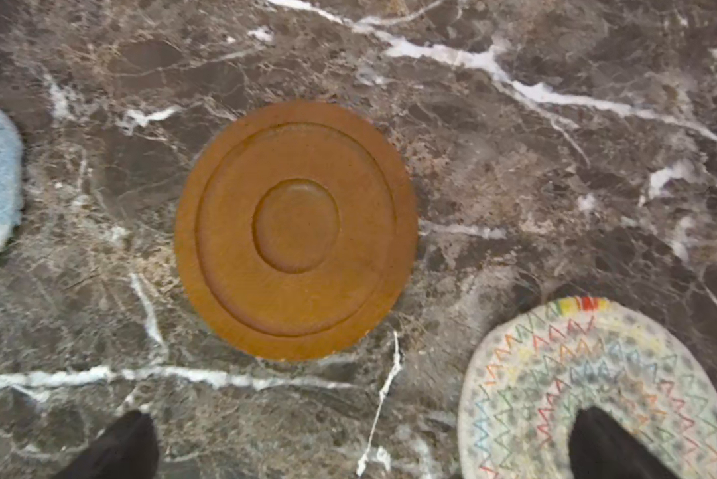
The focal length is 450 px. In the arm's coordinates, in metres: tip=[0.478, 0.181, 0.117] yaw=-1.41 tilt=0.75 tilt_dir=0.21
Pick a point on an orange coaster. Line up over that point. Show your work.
Orange coaster: at (294, 238)
Spot straight below the gripper: (366, 372)
Error right in the picture: about -0.032 m
Error up in the picture: about 0.054 m
Picture right, in the arm's axes = (cos(yaw), sin(yaw)) = (cos(-1.41), sin(-1.41)) = (0.160, -0.987)
Picture up, in the arm's axes = (-sin(yaw), cos(yaw)) = (0.987, 0.160)
Move = error right * picture right + error up * picture up = -0.032 * (0.160, -0.987) + 0.054 * (0.987, 0.160) = (0.048, 0.040) m
Goal = tip + move = (0.478, 0.181) + (0.048, 0.040) = (0.526, 0.221) m
Length of the move = sqrt(0.048^2 + 0.040^2) = 0.062 m
Lined up before moving (within 0.02 m)? 0.062 >= 0.02, so no
